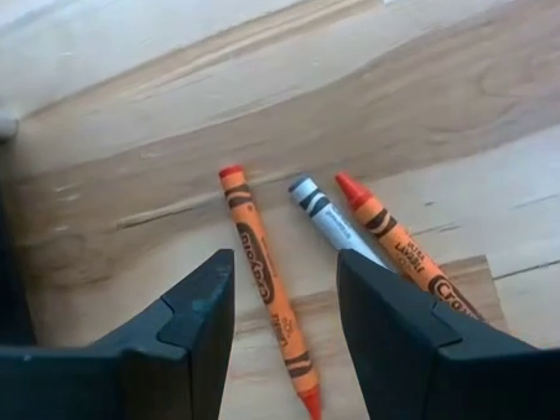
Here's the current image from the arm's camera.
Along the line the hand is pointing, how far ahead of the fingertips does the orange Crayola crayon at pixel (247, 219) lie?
approximately 1.3 inches
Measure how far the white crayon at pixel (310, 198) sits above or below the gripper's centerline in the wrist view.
0.4 inches up
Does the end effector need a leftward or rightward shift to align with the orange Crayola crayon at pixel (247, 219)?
left
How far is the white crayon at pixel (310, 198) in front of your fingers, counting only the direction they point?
approximately 1.2 inches
